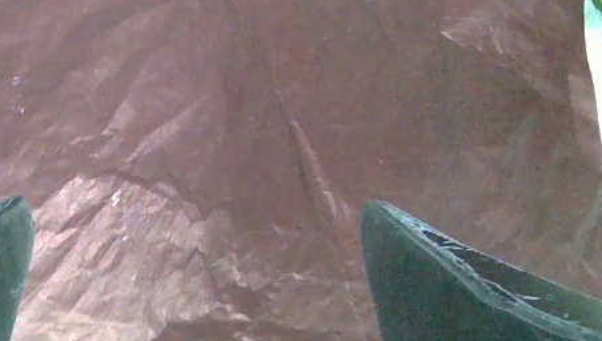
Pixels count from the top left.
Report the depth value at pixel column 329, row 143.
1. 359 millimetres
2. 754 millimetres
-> 1.
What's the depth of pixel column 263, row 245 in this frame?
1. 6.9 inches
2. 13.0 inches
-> 2.
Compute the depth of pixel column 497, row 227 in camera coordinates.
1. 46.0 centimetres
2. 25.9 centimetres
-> 1.
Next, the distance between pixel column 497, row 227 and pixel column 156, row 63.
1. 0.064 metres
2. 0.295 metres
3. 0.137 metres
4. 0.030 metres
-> 2.
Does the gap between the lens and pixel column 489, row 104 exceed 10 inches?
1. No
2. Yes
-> 2.
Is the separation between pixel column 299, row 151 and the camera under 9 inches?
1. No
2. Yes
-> 1.
